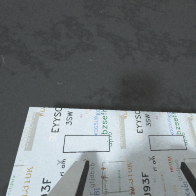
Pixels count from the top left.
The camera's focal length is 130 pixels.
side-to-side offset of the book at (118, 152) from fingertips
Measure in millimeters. I'd say 11 millimeters left.
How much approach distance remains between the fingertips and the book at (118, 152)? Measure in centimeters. Roughly 1.7 centimeters ahead of the tips.
